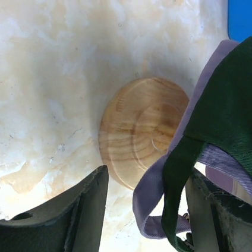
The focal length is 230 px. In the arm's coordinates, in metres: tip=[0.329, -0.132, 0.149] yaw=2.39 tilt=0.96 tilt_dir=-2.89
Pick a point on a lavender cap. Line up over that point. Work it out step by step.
Lavender cap: at (151, 181)
Where the gripper would land: (147, 172)
Error right in the picture ≈ -0.002 m
Error up in the picture ≈ -0.004 m
Picture right, in the arm's axes = (cos(yaw), sin(yaw)) = (cos(2.39), sin(2.39)) = (-0.731, 0.683)
Picture up, in the arm's axes = (-sin(yaw), cos(yaw)) = (-0.683, -0.731)
Move = error right * picture right + error up * picture up = -0.002 * (-0.731, 0.683) + (-0.004) * (-0.683, -0.731) = (0.004, 0.002) m
Goal = tip + move = (0.329, -0.132) + (0.004, 0.002) = (0.333, -0.130) m
Distance to move = sqrt(0.004^2 + 0.002^2) = 0.004 m
Lined up before the move (within 0.02 m)? 0.004 < 0.02, so yes
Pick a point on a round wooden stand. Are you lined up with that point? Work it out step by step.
Round wooden stand: at (139, 139)
Where the gripper would land: (147, 172)
Error right in the picture ≈ 0.072 m (measured in the arm's xy plane; from this camera angle, the point appears left of the landing spot)
Error up in the picture ≈ 0.008 m
Picture right, in the arm's axes = (cos(yaw), sin(yaw)) = (cos(2.39), sin(2.39)) = (-0.731, 0.683)
Picture up, in the arm's axes = (-sin(yaw), cos(yaw)) = (-0.683, -0.731)
Move = error right * picture right + error up * picture up = 0.072 * (-0.731, 0.683) + 0.008 * (-0.683, -0.731) = (-0.058, 0.043) m
Goal = tip + move = (0.329, -0.132) + (-0.058, 0.043) = (0.271, -0.089) m
Distance to move = sqrt((-0.058)^2 + 0.043^2) = 0.072 m
Lined up (within 0.02 m)? 0.072 >= 0.02, so no
